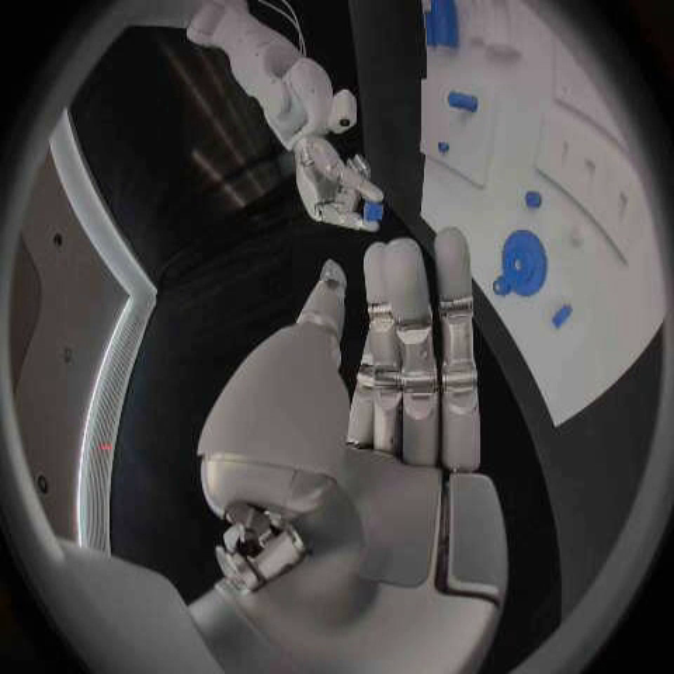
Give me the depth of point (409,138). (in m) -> About 0.295 m.
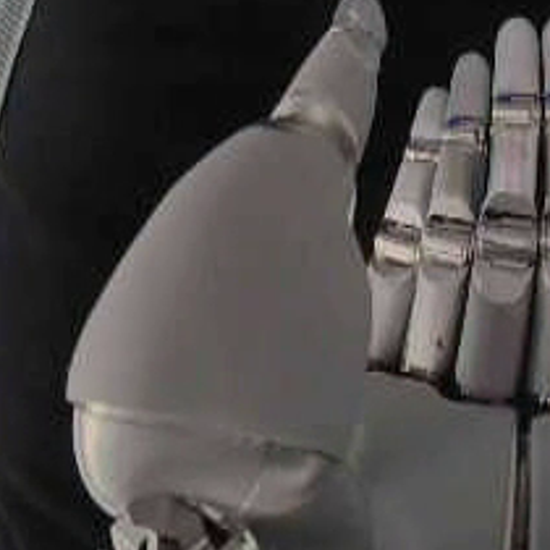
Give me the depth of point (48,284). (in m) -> About 0.838 m.
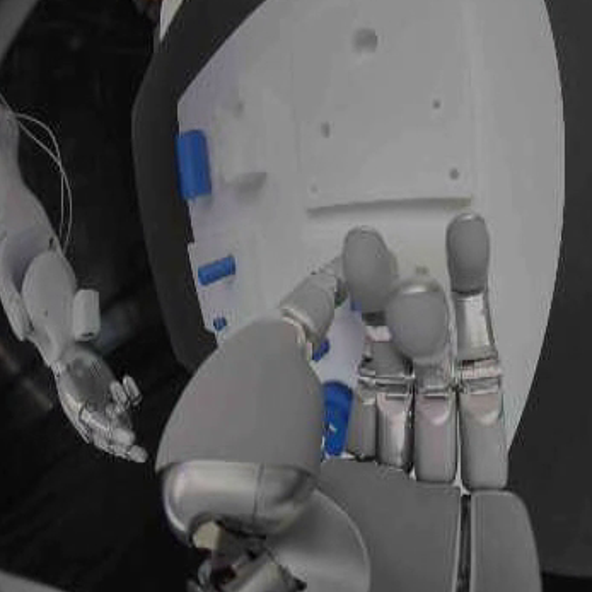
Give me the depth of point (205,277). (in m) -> About 0.210 m.
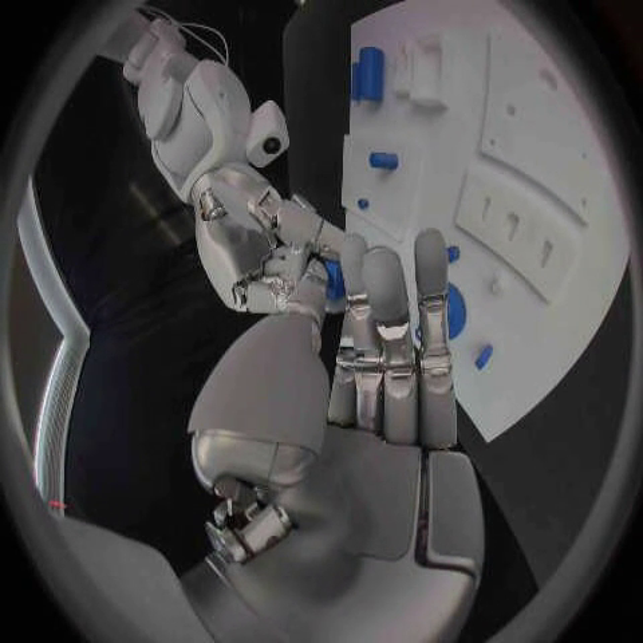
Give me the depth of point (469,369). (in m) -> About 0.182 m.
